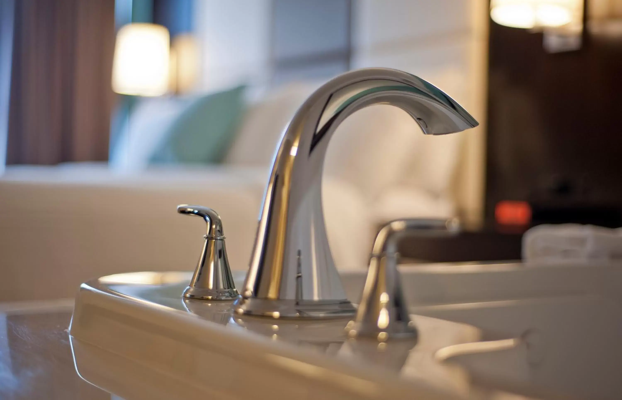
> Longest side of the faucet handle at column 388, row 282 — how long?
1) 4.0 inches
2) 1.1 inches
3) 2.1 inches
1
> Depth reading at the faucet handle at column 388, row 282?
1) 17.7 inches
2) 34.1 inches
2
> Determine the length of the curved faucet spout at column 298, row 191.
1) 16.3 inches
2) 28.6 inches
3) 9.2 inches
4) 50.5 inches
3
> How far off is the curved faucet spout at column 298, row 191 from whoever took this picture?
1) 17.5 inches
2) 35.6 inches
2
